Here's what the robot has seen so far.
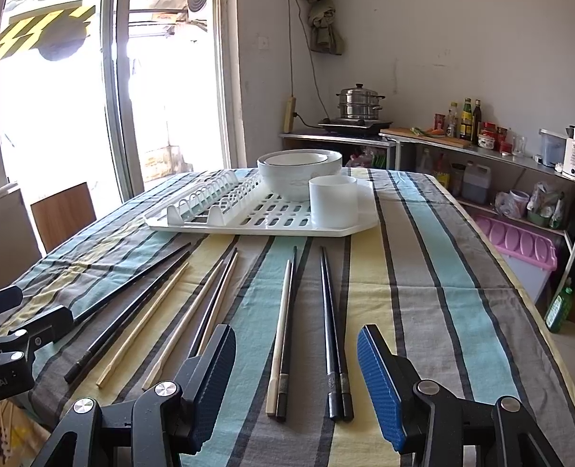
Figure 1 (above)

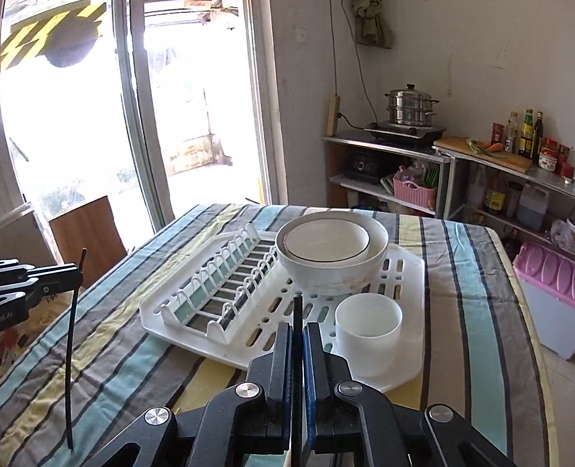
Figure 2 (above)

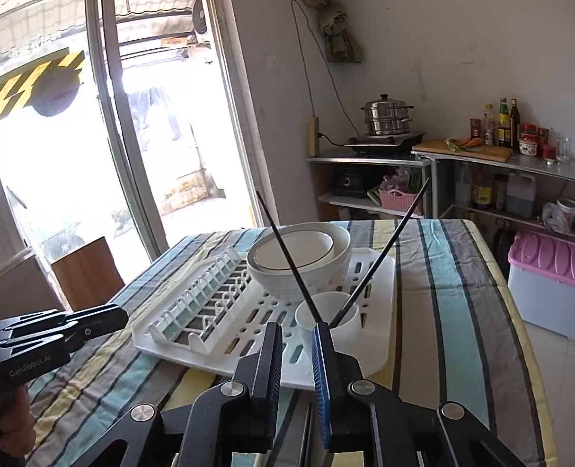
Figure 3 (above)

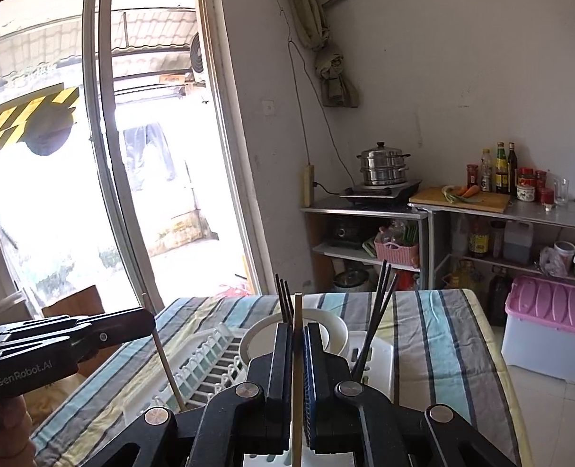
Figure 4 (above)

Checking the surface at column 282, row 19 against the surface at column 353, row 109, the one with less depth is the surface at column 282, row 19.
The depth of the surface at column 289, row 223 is 164.3cm.
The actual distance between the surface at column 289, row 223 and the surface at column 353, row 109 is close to 86.3cm.
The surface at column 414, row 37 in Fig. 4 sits 128.8cm from the camera.
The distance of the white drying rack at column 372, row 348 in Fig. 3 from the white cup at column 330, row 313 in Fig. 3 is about 6.4cm.
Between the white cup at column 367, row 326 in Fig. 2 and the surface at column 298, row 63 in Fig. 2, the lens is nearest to the white cup at column 367, row 326 in Fig. 2.
